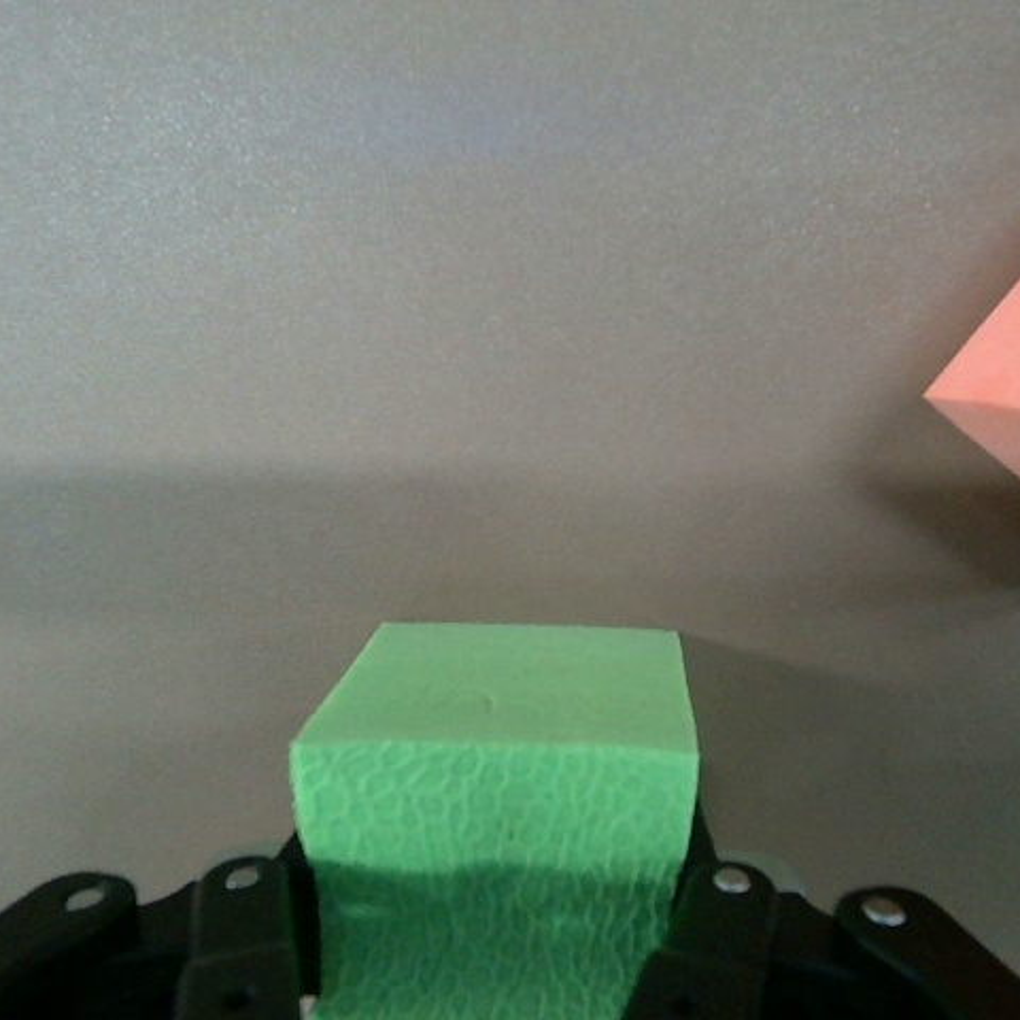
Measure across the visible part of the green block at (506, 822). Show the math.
True span ≈ 5.3 cm
Opposite edges: (298, 822), (689, 822)
Span in the image = 689 - 298 = 391 px
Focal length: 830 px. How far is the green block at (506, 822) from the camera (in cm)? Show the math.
Distance = focal length · true span / span in the image = 830 · 5.3 / 391 = 11.3 cm
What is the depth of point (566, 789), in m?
0.110
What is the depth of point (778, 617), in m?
0.164
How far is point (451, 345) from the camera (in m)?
0.155
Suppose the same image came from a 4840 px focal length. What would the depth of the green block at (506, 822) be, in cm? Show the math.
Distance = focal length · true span / span in the image = 4840 · 5.3 / 391 = 65.6 cm
